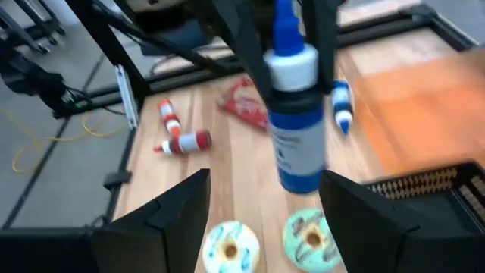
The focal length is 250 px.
Tell me the sideways offset of the blue-capped bottle at pixel (295, 103) relative to the end effector. [cm] Format: JSON Positive means right. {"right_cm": 1.6}
How far must the jaws travel forward to reach the level of the blue-capped bottle at pixel (295, 103) in cm? Format: JSON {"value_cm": 2.7}
